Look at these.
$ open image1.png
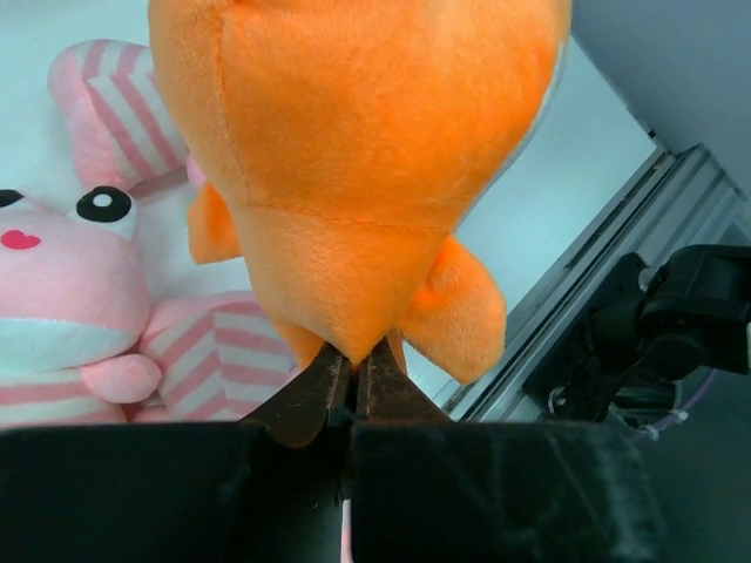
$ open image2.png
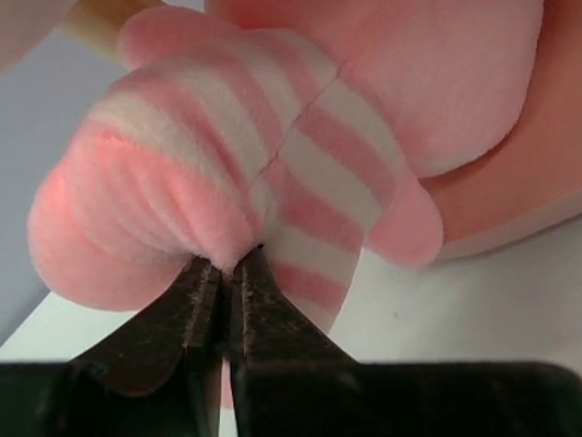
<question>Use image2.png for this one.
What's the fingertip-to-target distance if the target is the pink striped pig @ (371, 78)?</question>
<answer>about 6.1 centimeters</answer>
